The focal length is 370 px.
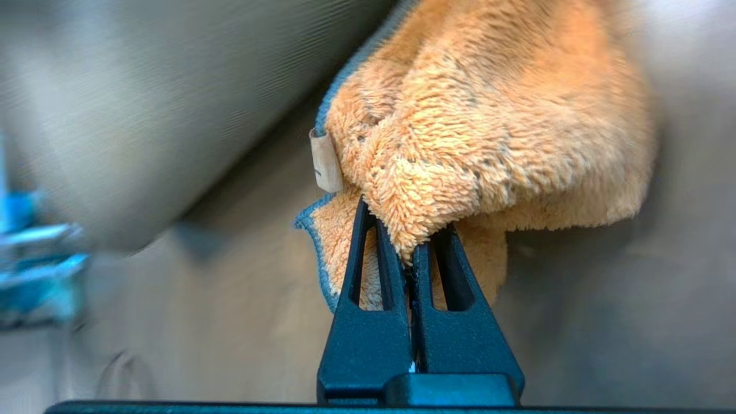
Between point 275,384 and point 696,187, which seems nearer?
point 696,187

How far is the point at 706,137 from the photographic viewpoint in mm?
128

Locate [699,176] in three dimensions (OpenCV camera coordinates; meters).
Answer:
(0.119, -0.011, 0.131)

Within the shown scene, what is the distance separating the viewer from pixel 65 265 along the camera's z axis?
3.772ft

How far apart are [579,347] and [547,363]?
1.9 cm

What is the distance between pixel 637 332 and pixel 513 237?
6.3 centimetres

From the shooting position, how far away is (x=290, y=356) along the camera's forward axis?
1.113 feet

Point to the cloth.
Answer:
[483, 115]

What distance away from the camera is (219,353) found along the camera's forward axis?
45.8cm

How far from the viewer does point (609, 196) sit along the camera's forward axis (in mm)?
112

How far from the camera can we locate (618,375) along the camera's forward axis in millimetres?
159

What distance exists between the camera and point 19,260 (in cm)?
105.7

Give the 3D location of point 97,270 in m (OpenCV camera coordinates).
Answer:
(-0.712, 0.167, 0.965)

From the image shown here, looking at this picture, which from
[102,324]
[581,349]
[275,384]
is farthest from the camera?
[102,324]

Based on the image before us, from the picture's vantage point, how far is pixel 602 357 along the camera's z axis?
0.162 m

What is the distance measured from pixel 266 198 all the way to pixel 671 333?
28.3 centimetres

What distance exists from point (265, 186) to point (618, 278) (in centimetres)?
26.4

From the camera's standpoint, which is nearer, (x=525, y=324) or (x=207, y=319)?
(x=525, y=324)
